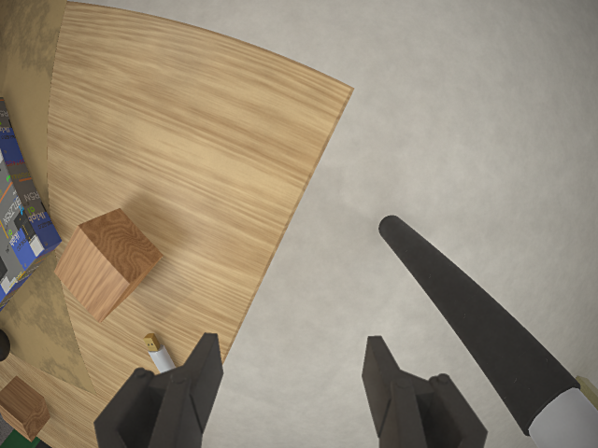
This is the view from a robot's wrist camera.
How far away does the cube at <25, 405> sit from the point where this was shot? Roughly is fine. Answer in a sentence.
The depth of the cube at <25, 405> is 21cm.
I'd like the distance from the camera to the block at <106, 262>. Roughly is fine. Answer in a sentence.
By my estimate, the block at <106, 262> is 13cm from the camera.
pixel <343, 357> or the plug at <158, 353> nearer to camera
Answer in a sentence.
Pixel <343, 357> and the plug at <158, 353> differ in depth, and the closer of them is the plug at <158, 353>.
